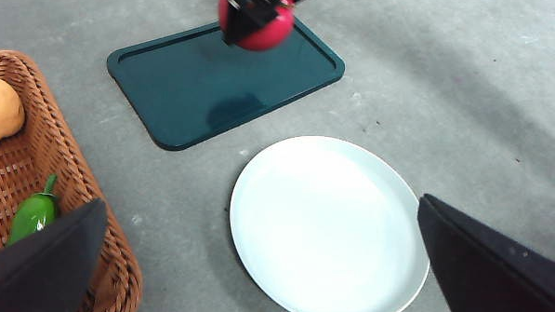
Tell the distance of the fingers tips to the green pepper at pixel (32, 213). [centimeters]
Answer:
27.2 centimeters
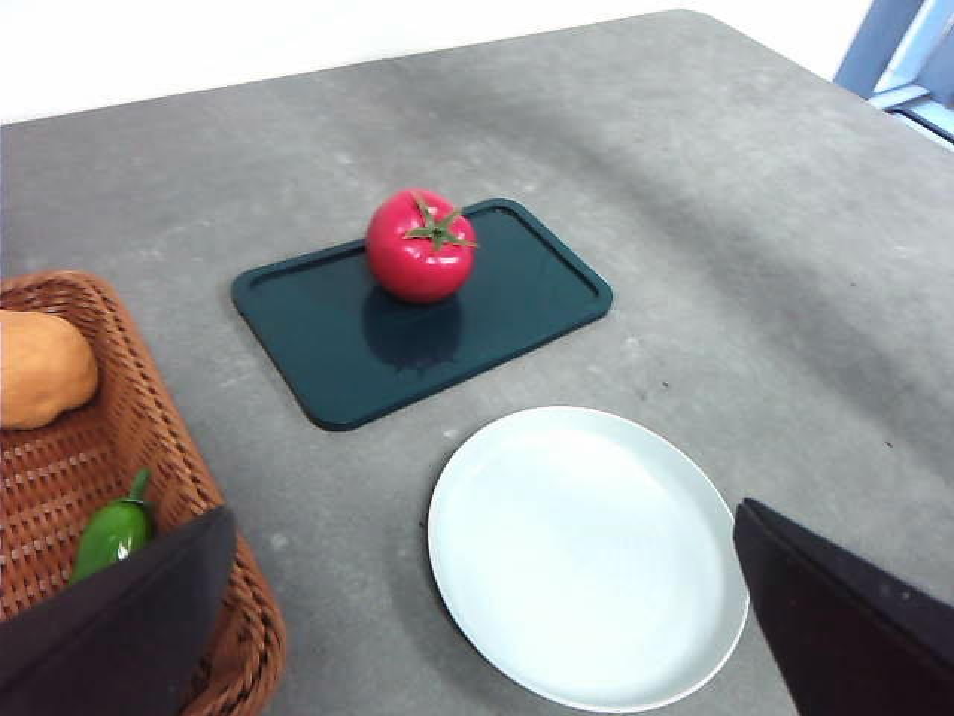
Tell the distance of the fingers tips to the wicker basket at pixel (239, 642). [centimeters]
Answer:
22.0 centimeters
